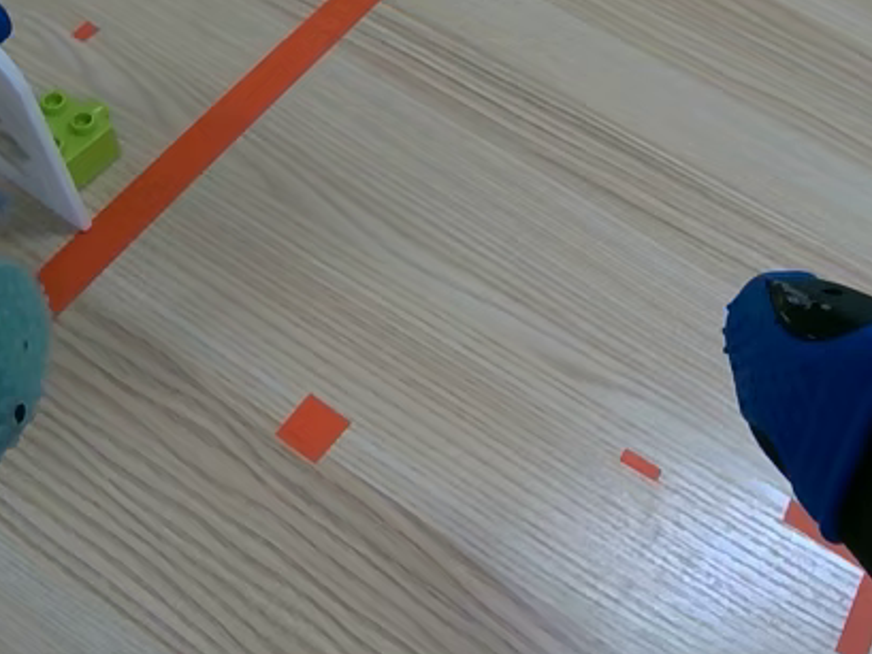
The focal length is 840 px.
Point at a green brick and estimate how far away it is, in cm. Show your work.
Pixel: (82, 128)
Opposite edges: (67, 94), (102, 172)
Size in pixels = sqrt((102 - 67)^2 + (172 - 94)^2) = 85 px
True size: about 3.5 cm
Distance from the camera = focal length * true size / size in pixels = 840 * 3.5 / 85 = 34.6 cm
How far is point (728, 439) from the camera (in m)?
0.32
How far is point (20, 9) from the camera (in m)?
0.38
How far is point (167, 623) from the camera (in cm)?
26.7
